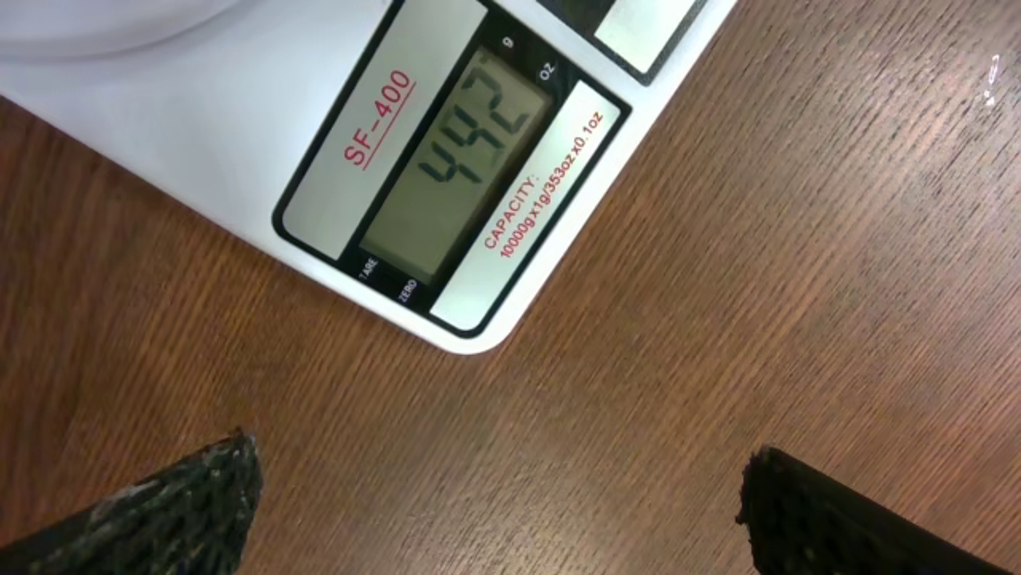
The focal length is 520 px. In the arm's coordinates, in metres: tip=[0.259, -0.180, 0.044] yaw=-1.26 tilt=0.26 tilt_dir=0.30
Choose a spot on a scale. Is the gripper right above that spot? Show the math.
Scale: pixel (208, 144)
Spot straight below the gripper: (508, 368)
Gap right in the picture: about -0.065 m
Gap up in the picture: about 0.061 m
Picture right, in the arm's axes = (cos(yaw), sin(yaw)) = (cos(-1.26), sin(-1.26)) = (0.306, -0.952)
Picture up, in the arm's axes = (-sin(yaw), cos(yaw)) = (0.952, 0.306)
Move = gap right * picture right + gap up * picture up = -0.065 * (0.306, -0.952) + 0.061 * (0.952, 0.306) = (0.038, 0.081) m
Target = tip + move = (0.259, -0.180) + (0.038, 0.081) = (0.297, -0.099) m
Distance to move = sqrt(0.038^2 + 0.081^2) = 0.089 m
Lined up (within 0.02 m)? 0.089 >= 0.02, so no
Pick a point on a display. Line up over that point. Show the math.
Display: pixel (463, 152)
Spot straight below the gripper: (508, 368)
Gap right in the picture: about -0.010 m
Gap up in the picture: about 0.059 m
Picture right, in the arm's axes = (cos(yaw), sin(yaw)) = (cos(-1.26), sin(-1.26)) = (0.306, -0.952)
Picture up, in the arm's axes = (-sin(yaw), cos(yaw)) = (0.952, 0.306)
Move = gap right * picture right + gap up * picture up = -0.010 * (0.306, -0.952) + 0.059 * (0.952, 0.306) = (0.053, 0.028) m
Target = tip + move = (0.259, -0.180) + (0.053, 0.028) = (0.312, -0.152) m
Distance to move = sqrt(0.053^2 + 0.028^2) = 0.060 m
Lined up to begin with (within 0.02 m)? 0.060 >= 0.02, so no
